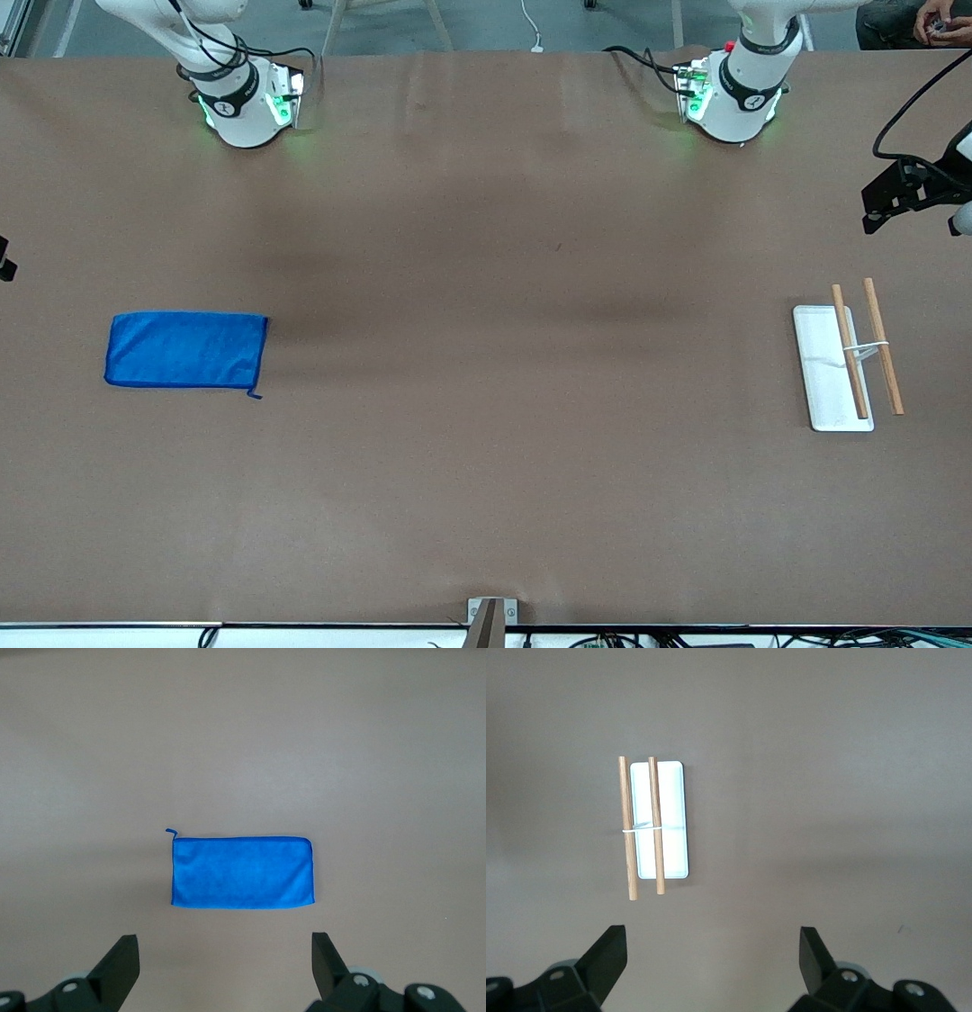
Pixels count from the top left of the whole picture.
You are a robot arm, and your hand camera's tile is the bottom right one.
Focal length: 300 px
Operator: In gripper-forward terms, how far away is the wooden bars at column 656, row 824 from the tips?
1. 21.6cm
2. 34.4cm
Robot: 2.
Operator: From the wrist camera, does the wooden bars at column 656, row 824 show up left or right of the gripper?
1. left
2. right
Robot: 1.
